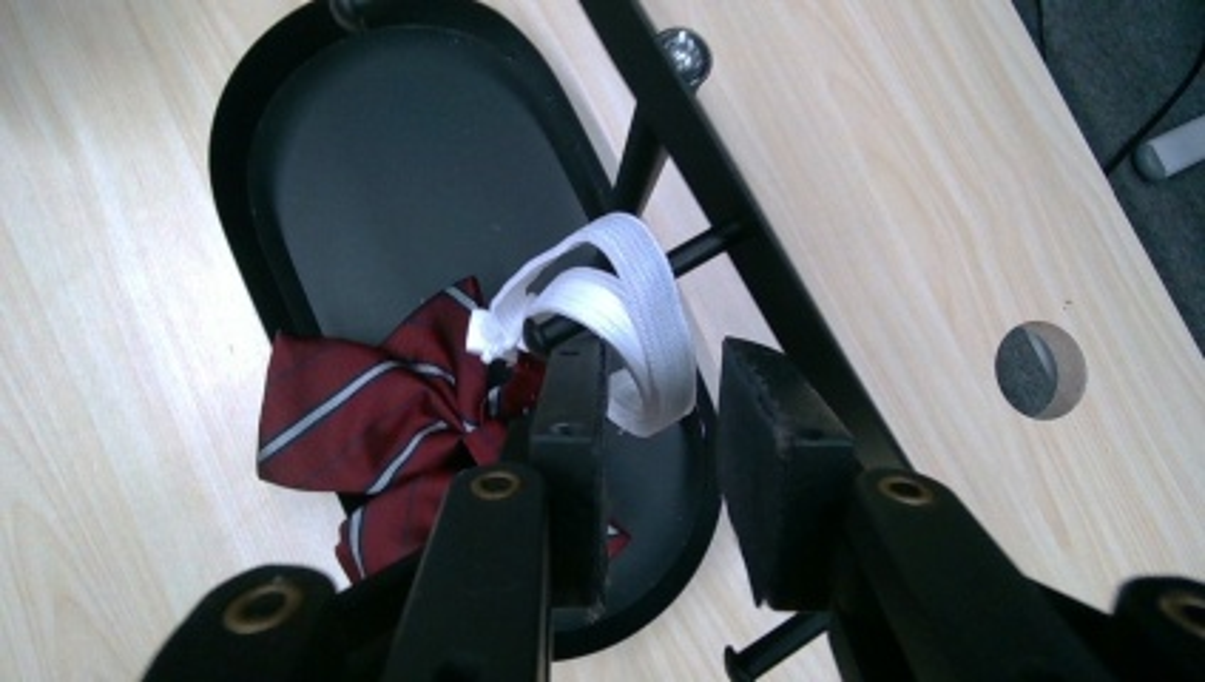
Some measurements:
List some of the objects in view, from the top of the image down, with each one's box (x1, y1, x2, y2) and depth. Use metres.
1. black oval tray: [210, 3, 719, 659]; 0.288 m
2. red striped bow tie: [259, 278, 543, 583]; 0.251 m

